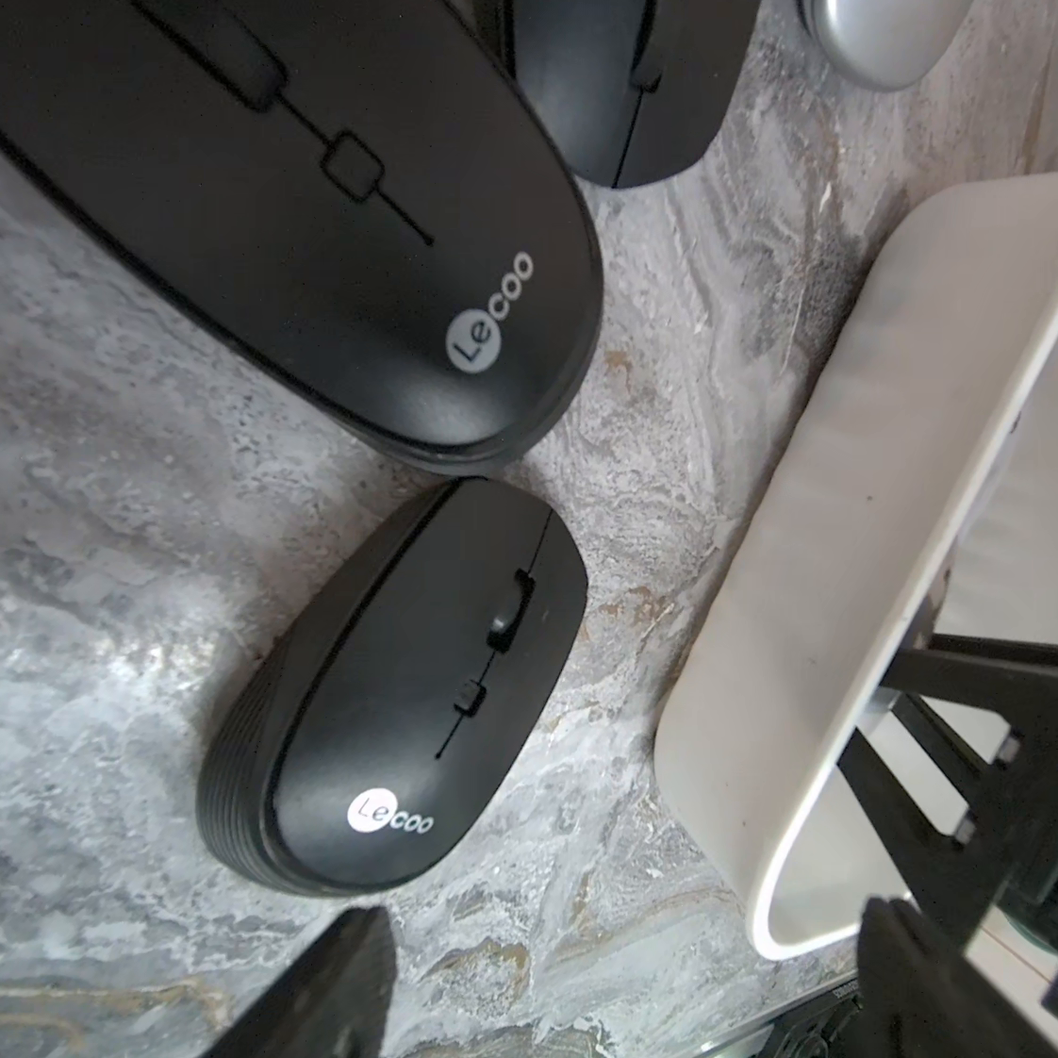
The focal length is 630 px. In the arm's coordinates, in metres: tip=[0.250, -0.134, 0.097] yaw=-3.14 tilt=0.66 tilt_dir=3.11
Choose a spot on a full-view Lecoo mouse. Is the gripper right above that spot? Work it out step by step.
Full-view Lecoo mouse: at (387, 711)
Going straight down, the gripper lands at: (465, 720)
Gap right in the picture ≈ -0.014 m
Gap up in the picture ≈ 0.008 m
Picture right, in the arm's axes = (cos(yaw), sin(yaw)) = (cos(-3.14), sin(-3.14)) = (-1.000, -0.002)
Picture up, in the arm's axes = (-sin(yaw), cos(yaw)) = (0.002, -1.000)
Move = gap right × picture right + gap up × picture up = -0.014 × (-1.000, -0.002) + 0.008 × (0.002, -1.000) = (0.014, -0.008) m
Target = tip + move = (0.250, -0.134) + (0.014, -0.008) = (0.264, -0.142) m
Distance to move = √(0.014² + (-0.008)²) = 0.016 m
Lined up (within 0.02 m)? 0.016 < 0.02, so yes
